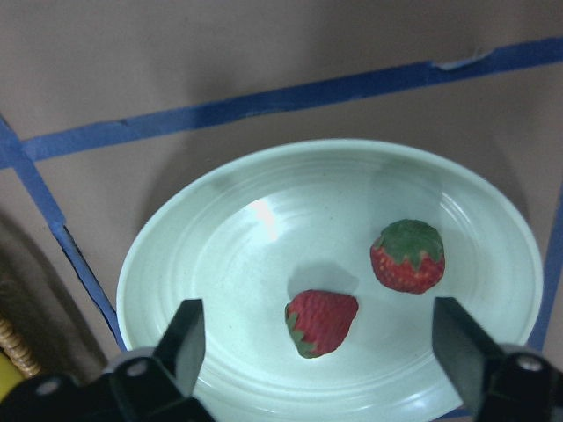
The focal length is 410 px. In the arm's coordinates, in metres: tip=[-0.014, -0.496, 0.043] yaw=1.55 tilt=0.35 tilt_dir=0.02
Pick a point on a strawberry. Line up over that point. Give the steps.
Strawberry: pixel (319, 316)
Going straight down, the gripper lands at: (312, 244)
Offset right in the picture ≈ 0.003 m
Offset up in the picture ≈ -0.032 m
Picture right, in the arm's axes = (cos(yaw), sin(yaw)) = (cos(1.55), sin(1.55)) = (0.021, 1.000)
Picture up, in the arm's axes = (-sin(yaw), cos(yaw)) = (-1.000, 0.021)
Move = offset right * picture right + offset up * picture up = 0.003 * (0.021, 1.000) + (-0.032) * (-1.000, 0.021) = (0.032, 0.002) m
Goal = tip + move = (-0.014, -0.496) + (0.032, 0.002) = (0.018, -0.494) m
Distance to move = sqrt(0.032^2 + 0.002^2) = 0.032 m
Lined up before moving (within 0.02 m)? 0.032 >= 0.02, so no
